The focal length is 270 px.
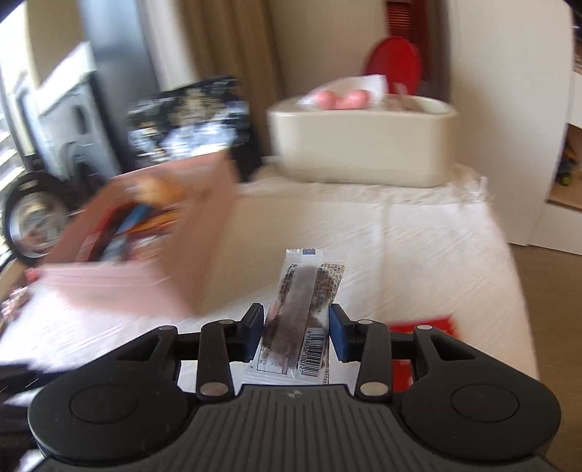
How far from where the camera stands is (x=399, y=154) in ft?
0.944

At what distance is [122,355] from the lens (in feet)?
0.212

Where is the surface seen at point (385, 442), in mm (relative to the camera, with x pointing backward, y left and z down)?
(-39, -17, 36)

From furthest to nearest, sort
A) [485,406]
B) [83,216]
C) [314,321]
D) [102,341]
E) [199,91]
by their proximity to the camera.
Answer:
[199,91]
[83,216]
[102,341]
[314,321]
[485,406]

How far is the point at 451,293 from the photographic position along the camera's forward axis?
0.646 ft

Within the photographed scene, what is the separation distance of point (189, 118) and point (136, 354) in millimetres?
381

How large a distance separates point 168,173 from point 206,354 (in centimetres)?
32.7

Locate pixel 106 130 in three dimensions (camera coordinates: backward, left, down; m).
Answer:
(-0.618, 0.569, -0.352)

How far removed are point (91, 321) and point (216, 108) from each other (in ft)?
1.045

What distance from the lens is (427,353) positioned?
0.069m

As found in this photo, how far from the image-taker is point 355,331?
0.100 meters

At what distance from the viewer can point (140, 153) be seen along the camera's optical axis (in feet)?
1.367

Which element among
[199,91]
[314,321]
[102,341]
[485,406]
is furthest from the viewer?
[199,91]

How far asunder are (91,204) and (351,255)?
340 millimetres

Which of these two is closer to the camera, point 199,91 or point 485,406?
point 485,406

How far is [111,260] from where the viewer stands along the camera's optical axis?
235mm

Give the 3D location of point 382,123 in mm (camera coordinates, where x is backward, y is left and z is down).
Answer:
(-269, -97, -136)

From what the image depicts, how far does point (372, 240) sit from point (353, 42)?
605 millimetres

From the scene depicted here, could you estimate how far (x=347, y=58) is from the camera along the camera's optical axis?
57.6cm

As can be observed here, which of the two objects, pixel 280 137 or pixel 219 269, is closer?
pixel 219 269

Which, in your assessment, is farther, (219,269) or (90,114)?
(90,114)

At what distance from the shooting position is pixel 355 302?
208 mm

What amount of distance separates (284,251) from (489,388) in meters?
0.227
